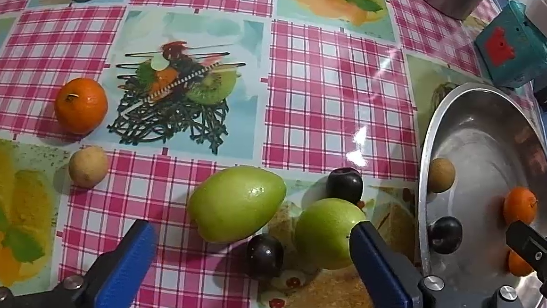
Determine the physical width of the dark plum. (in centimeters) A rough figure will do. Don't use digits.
Two centimetres
